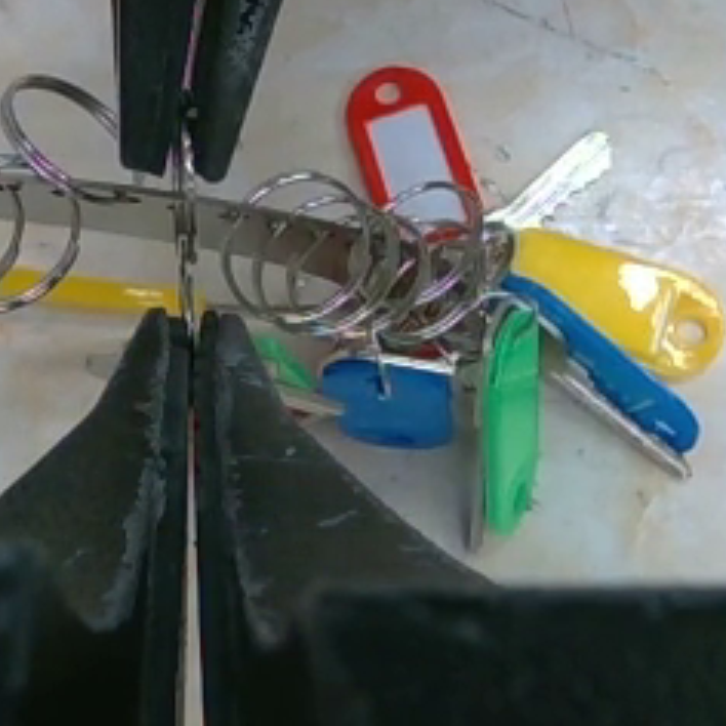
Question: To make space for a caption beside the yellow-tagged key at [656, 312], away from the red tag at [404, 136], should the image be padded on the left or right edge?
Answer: Right.

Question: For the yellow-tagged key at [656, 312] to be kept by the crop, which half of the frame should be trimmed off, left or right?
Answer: Left.

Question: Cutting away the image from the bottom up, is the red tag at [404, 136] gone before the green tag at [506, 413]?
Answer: No.

